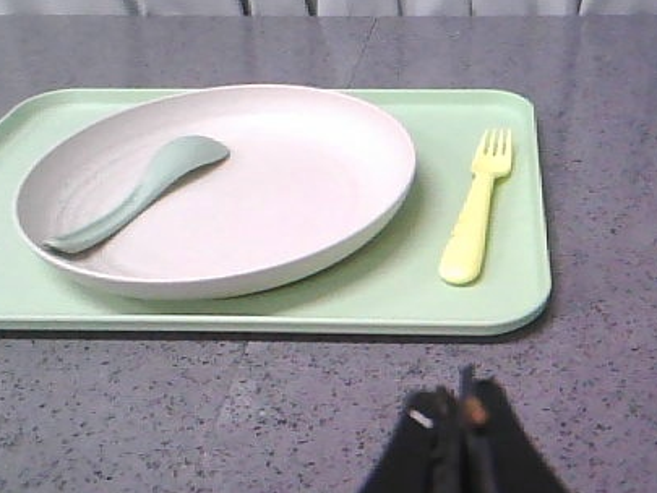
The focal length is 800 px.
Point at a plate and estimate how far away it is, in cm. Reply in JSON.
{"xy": [313, 177], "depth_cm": 51.0}
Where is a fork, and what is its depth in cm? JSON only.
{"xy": [463, 258], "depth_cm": 43.0}
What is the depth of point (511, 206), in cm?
47.7
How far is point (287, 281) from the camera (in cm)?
39.8
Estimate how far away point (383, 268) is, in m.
0.43
